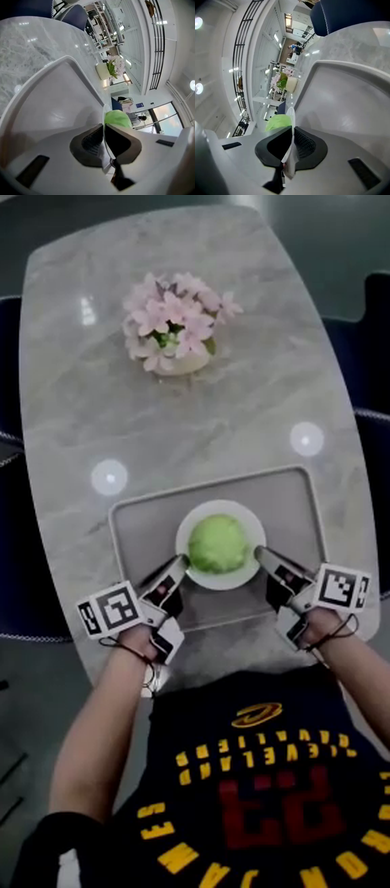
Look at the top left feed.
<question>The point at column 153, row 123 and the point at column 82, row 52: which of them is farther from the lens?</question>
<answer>the point at column 153, row 123</answer>
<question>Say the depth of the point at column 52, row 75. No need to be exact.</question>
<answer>0.1 metres</answer>
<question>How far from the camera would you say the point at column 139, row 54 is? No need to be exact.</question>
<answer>2.1 metres</answer>
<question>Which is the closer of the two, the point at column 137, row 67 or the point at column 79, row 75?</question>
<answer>the point at column 79, row 75</answer>
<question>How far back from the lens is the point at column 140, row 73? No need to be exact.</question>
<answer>2.8 metres</answer>
